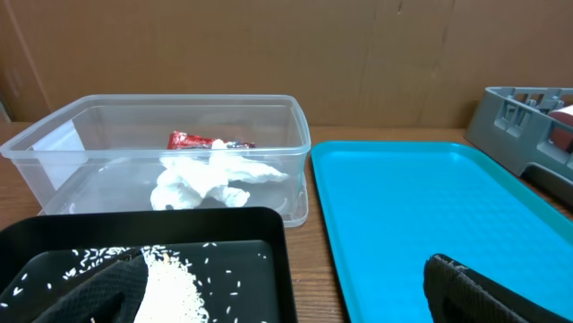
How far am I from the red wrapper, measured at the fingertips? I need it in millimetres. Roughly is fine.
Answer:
Estimated at 377 mm.
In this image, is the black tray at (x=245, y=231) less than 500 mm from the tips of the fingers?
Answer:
Yes
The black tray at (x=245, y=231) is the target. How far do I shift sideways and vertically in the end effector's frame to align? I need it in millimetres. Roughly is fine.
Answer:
It's 46 mm to the left and 139 mm down.
